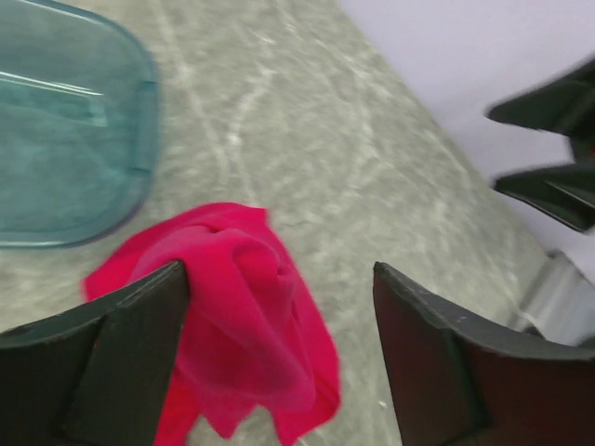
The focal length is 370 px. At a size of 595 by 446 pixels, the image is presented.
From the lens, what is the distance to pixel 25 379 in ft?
0.197

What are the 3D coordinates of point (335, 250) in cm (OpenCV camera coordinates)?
(4.9, 3.1, 45.8)

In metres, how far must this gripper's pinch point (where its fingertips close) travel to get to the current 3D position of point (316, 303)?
0.280

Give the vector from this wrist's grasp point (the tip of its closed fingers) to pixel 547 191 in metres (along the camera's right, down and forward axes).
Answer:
(0.195, -0.043, 0.123)

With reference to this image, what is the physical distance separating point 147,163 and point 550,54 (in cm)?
56.5

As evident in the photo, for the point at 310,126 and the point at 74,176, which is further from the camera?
the point at 310,126

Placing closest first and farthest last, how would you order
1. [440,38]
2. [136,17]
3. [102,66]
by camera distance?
[102,66] < [136,17] < [440,38]

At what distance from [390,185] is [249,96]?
0.241 metres

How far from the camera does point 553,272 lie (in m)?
0.605

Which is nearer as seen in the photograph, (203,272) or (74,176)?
(203,272)

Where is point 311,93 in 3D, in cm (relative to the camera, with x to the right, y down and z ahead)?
(2.4, -20.2, 55.6)

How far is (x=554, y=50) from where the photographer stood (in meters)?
0.510

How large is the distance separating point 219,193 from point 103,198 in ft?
0.402

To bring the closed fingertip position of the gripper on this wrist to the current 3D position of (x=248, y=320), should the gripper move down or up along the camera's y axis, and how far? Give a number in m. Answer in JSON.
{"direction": "down", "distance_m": 0.022}

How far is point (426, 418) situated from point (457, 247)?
501 millimetres

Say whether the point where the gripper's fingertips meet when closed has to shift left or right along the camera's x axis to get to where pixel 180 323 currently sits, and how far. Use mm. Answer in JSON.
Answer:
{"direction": "left", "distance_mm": 38}

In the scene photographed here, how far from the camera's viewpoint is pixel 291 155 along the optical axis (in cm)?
49.2

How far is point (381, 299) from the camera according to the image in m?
0.137

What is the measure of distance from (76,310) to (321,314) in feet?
1.131

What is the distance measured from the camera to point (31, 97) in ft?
1.271

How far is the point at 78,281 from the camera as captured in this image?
336 millimetres

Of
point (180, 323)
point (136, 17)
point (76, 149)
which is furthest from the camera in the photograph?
point (136, 17)

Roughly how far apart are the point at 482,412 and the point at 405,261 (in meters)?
0.447

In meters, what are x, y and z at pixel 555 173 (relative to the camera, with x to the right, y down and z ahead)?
(0.187, -0.038, 0.259)

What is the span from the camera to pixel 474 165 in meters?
0.642

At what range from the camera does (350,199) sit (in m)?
0.501

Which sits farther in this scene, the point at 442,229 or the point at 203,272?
the point at 442,229
